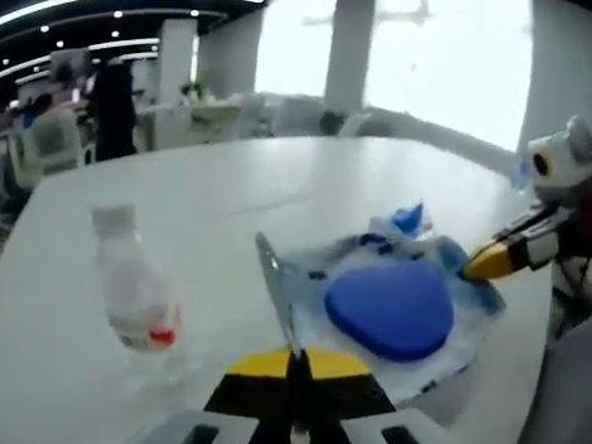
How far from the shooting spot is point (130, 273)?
0.459ft

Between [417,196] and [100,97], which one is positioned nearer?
[417,196]

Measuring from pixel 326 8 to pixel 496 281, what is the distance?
3759 mm

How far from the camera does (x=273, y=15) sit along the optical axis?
3.472 metres

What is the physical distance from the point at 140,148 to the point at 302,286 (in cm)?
321.7

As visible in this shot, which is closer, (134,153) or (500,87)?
(500,87)

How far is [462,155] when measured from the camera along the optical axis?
206.8 centimetres

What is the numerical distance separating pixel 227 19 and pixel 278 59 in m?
2.286

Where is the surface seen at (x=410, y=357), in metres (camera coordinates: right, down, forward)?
(0.065, 0.076, 0.127)

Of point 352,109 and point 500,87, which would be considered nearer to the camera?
point 500,87

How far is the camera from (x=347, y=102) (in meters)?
2.933

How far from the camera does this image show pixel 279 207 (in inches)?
21.59

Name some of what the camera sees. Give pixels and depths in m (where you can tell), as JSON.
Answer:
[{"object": "small clear water bottle", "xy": [133, 292]}, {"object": "white table", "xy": [260, 184], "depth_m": 0.655}, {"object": "clear plastic bag", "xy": [393, 318]}]

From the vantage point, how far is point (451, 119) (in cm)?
206.5

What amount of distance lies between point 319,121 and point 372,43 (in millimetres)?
1176

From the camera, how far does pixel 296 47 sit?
10.924 feet

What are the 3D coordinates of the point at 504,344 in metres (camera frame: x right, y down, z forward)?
(0.288, 0.165, 0.255)

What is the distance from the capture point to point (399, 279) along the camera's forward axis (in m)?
0.176
